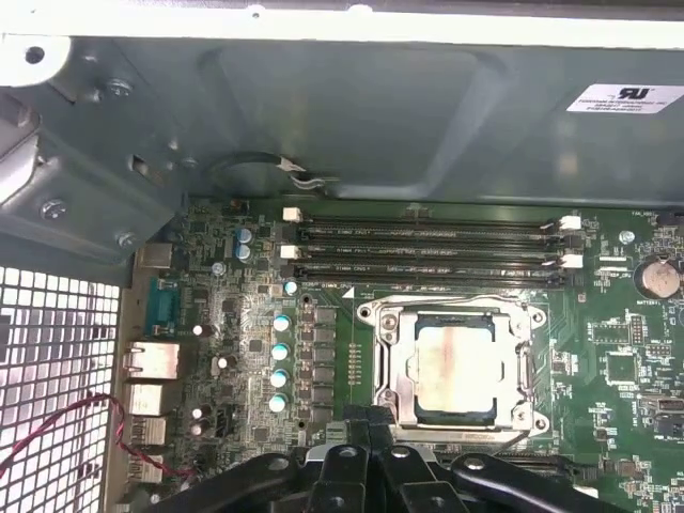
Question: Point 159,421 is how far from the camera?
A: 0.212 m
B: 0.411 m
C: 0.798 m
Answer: A

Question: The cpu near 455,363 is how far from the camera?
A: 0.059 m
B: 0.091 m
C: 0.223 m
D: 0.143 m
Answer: C

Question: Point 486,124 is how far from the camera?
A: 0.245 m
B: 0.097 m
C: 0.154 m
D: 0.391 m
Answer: C

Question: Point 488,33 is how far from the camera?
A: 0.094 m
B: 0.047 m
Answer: A

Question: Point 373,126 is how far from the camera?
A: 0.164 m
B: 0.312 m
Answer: A

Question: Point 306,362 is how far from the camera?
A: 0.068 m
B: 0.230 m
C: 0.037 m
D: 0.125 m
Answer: B

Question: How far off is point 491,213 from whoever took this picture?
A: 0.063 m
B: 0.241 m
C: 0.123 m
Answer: B

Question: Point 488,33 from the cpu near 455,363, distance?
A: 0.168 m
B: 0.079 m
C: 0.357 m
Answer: A

